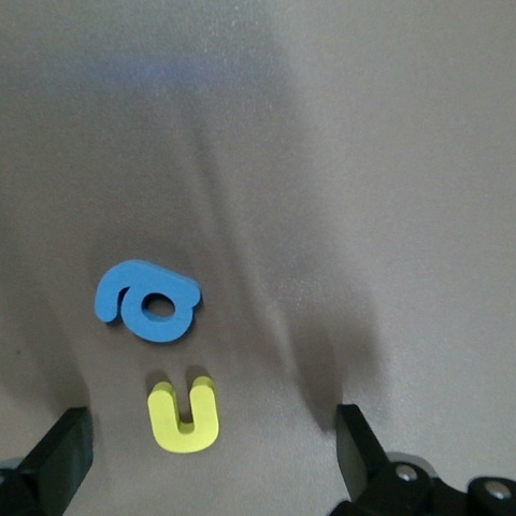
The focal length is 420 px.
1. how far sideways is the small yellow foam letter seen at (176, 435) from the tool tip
1.2 centimetres to the left.
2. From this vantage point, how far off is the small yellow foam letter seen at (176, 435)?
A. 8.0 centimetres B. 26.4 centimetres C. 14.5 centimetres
C
